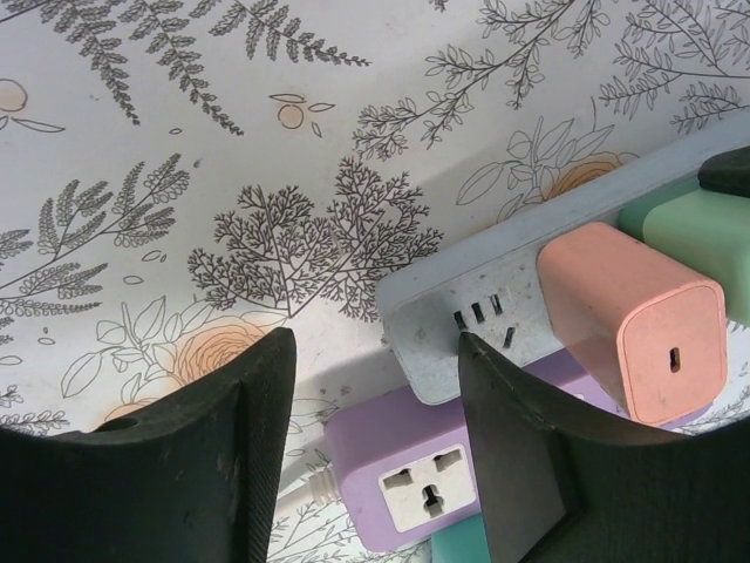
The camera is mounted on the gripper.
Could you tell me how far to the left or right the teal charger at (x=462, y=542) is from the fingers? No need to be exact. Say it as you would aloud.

right: four centimetres

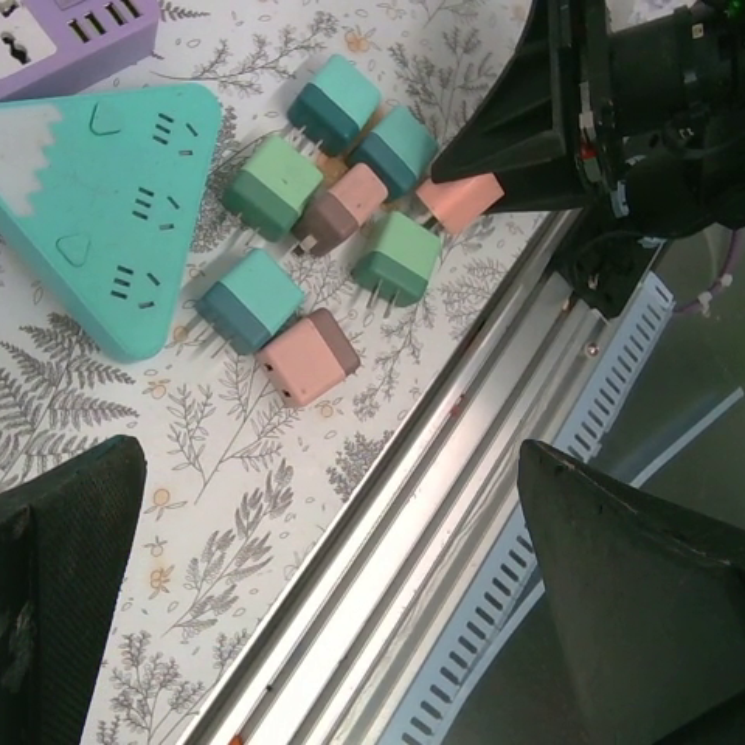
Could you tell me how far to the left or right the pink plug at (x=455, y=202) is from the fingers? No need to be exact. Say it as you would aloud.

right: eight centimetres

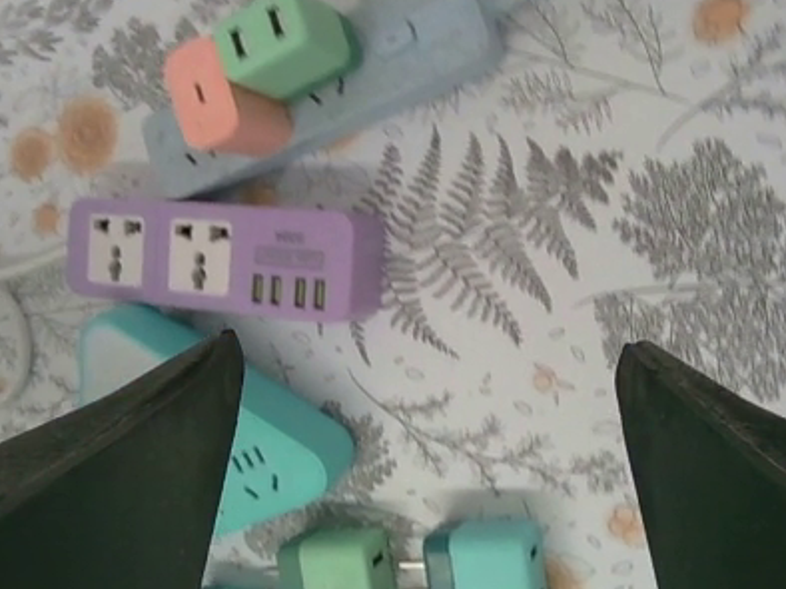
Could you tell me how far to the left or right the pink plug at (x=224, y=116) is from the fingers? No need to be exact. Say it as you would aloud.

left: eight centimetres

